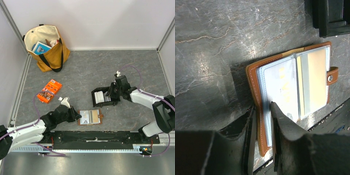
Distance from the open card holder at pixel [292, 84] to the surface at [286, 49]?
4.3 cm
How distant is the surface at [175, 40] from the surface at [194, 14]?
2.4 cm
So how far away from us is the surface at [175, 40] in this picture?
10.1 cm
The open card holder at pixel [292, 84]: less than 10 cm from camera?
no
